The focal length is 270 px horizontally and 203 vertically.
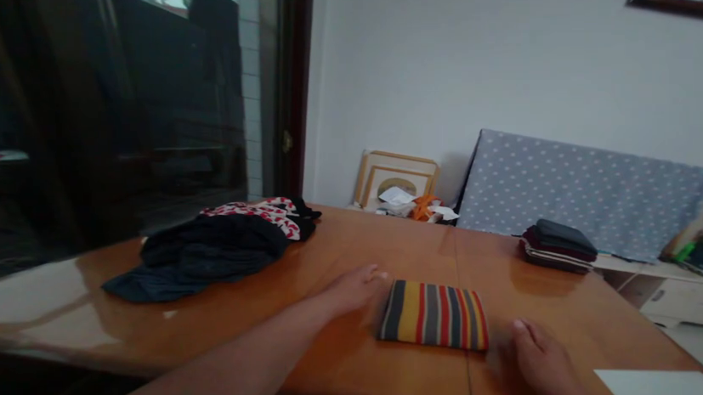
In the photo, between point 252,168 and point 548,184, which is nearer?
point 548,184

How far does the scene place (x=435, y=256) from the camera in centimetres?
71.4

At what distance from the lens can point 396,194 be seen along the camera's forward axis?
168.0 cm

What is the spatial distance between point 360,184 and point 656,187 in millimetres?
1747

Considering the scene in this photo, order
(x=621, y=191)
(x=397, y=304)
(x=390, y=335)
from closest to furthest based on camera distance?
(x=390, y=335), (x=397, y=304), (x=621, y=191)

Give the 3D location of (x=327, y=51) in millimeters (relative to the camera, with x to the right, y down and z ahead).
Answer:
(-93, -996, 1628)

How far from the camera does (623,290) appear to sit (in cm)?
127.0

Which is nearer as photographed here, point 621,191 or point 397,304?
point 397,304

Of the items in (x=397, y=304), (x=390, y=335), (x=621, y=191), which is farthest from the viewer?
(x=621, y=191)

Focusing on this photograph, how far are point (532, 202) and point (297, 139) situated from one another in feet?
4.458

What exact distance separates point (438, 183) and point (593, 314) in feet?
4.102

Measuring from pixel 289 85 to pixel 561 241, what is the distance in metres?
1.456

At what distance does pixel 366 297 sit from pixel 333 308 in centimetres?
6.4

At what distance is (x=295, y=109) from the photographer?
5.012 ft

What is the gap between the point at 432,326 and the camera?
1.276 ft

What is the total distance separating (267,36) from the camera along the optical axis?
144.1cm

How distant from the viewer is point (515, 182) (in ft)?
4.416

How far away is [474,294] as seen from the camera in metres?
0.465

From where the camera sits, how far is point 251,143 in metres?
1.732

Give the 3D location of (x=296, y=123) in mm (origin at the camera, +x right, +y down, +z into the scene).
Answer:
(-246, -485, 1562)

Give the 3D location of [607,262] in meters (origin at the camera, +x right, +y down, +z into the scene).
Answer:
(1.562, 0.528, 1.292)

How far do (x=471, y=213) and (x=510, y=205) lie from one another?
243 millimetres

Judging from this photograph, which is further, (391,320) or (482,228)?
(482,228)
